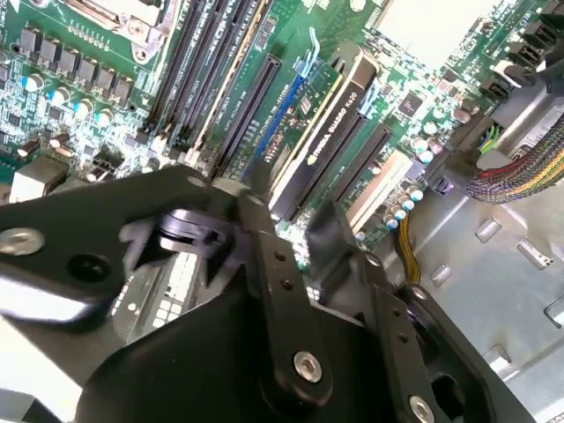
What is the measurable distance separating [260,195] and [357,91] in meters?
0.065

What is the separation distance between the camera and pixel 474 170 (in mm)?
169

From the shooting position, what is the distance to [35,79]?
19.6 centimetres

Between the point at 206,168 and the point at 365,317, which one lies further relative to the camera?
the point at 206,168

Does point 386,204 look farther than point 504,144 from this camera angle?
Yes

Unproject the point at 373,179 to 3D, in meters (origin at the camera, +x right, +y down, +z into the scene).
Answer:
(0.063, -0.022, 0.238)

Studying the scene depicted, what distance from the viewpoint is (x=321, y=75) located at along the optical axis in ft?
0.544

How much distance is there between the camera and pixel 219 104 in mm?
212

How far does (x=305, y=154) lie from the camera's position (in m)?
0.158

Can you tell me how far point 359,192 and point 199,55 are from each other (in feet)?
0.445

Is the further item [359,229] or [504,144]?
[359,229]

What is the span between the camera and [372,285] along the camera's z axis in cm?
9.8

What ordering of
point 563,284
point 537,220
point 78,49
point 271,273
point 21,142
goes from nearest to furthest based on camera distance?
point 271,273 < point 563,284 < point 537,220 < point 78,49 < point 21,142

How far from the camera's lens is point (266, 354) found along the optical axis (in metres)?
0.064

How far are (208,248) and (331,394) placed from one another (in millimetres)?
54

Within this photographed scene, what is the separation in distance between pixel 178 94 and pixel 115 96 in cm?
3.8

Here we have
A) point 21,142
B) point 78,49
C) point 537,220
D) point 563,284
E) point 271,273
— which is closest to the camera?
point 271,273

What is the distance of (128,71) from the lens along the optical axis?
0.660 feet

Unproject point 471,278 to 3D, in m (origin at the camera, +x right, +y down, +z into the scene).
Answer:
(0.106, 0.038, 0.192)

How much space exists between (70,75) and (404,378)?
0.745 ft

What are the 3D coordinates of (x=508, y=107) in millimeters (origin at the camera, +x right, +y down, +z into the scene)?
(138, -62, 209)

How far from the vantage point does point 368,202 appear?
0.235m

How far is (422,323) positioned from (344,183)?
0.145 metres
